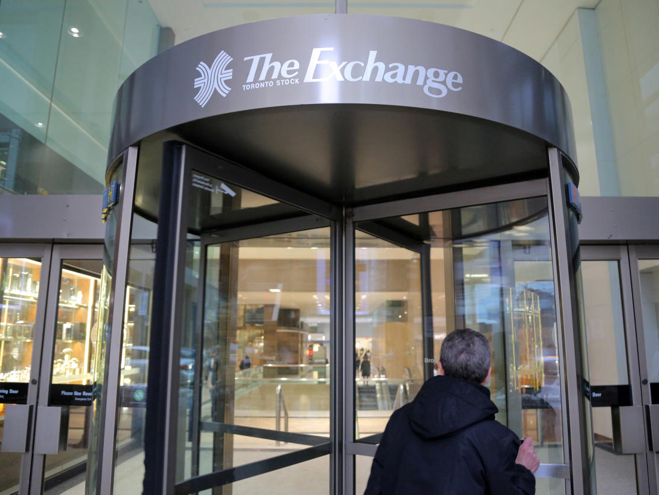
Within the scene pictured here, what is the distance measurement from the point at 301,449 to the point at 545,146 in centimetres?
213

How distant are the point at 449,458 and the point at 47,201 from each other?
12.5ft

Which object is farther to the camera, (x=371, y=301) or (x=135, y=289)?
(x=371, y=301)

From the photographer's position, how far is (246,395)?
3216 millimetres

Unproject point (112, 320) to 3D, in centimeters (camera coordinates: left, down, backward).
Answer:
(87, 29, -208)

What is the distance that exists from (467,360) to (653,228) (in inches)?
130

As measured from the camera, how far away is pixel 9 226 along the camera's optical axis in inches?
161

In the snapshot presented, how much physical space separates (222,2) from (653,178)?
478 cm

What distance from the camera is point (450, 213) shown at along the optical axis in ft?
10.3

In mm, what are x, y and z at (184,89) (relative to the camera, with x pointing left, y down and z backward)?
(559, -608, -2006)

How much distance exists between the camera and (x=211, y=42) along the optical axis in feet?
6.56

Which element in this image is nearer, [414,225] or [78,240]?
[414,225]

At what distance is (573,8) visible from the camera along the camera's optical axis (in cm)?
620

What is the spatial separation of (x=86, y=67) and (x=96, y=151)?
3.52ft

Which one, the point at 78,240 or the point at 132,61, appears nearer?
the point at 78,240

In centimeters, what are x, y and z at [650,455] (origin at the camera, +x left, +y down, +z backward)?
(-250, 161, -393)

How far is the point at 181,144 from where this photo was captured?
2.20m

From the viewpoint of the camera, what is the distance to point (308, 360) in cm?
342

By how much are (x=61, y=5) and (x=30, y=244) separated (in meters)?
3.23

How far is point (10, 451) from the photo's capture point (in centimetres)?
401

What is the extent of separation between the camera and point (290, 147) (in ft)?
7.70

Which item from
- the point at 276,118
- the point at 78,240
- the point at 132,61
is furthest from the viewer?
the point at 132,61

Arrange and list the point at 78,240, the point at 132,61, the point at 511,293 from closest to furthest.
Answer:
the point at 511,293 → the point at 78,240 → the point at 132,61
